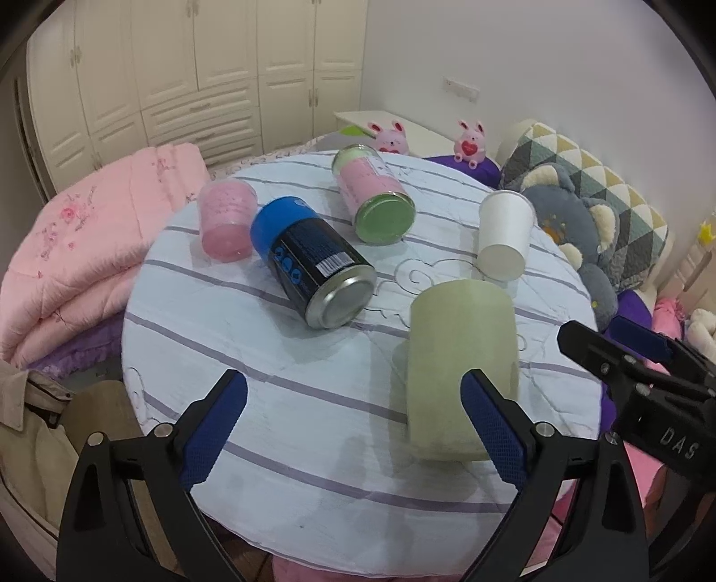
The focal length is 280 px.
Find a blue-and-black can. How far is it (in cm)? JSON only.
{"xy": [313, 264], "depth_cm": 18.6}
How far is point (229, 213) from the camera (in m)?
0.230
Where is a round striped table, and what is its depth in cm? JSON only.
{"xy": [313, 448], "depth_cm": 15.6}
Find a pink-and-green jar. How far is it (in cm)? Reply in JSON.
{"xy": [374, 193], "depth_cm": 24.8}
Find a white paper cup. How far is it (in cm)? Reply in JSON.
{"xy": [505, 235], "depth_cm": 23.7}
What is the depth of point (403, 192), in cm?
25.1
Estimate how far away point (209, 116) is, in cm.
131.7
